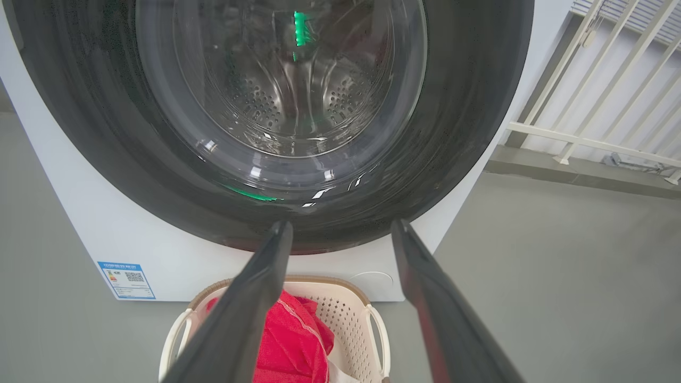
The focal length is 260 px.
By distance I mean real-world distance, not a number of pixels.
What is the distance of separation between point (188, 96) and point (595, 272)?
122.6 cm

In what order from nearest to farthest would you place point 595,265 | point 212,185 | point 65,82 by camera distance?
point 65,82 → point 212,185 → point 595,265

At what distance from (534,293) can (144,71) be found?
38.46 inches

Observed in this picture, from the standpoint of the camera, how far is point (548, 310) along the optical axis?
0.672 meters

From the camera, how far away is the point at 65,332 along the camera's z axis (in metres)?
0.440

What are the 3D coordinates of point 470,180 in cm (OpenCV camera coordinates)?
(20.4, -0.7, 40.9)

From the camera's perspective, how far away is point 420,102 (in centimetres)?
30.5

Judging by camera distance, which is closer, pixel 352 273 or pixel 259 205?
pixel 259 205

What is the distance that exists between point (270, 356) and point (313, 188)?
0.265m

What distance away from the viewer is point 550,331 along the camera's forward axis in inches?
24.31

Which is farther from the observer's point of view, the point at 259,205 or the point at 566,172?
the point at 566,172

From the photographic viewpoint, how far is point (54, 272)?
520 mm

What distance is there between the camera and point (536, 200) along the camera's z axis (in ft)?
3.816

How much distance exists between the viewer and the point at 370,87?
329 millimetres

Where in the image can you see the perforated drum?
[287, 107]

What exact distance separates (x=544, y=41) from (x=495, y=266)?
2.215 ft

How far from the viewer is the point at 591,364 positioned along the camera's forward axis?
1.833ft

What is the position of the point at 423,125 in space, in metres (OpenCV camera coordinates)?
(0.099, -0.071, 0.314)
